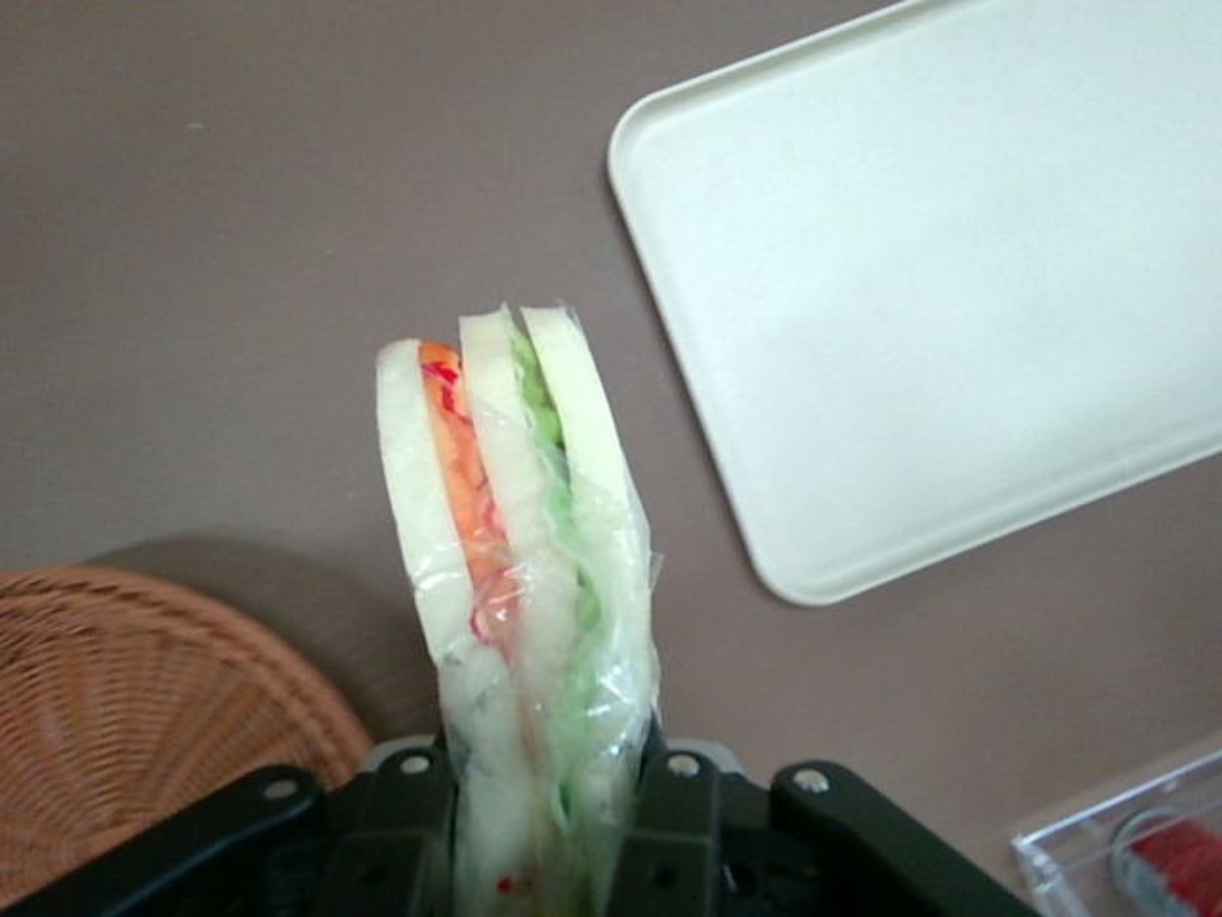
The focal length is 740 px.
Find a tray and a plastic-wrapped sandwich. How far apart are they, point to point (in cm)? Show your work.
Tray: at (927, 228), depth: about 37.4 cm
Plastic-wrapped sandwich: at (524, 533), depth: about 13.6 cm
Difference in the image plane: about 22.0 cm
Depth difference = 37.4 - 13.6 = 23.8 cm
Distance = sqrt(difference in the image plane^2 + depth difference^2) = sqrt(22.0^2 + 23.8^2) = 32.4 cm
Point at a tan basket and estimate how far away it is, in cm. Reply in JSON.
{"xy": [146, 696], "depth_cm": 35.5}
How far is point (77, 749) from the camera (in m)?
0.35
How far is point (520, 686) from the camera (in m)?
0.12
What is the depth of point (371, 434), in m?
0.37
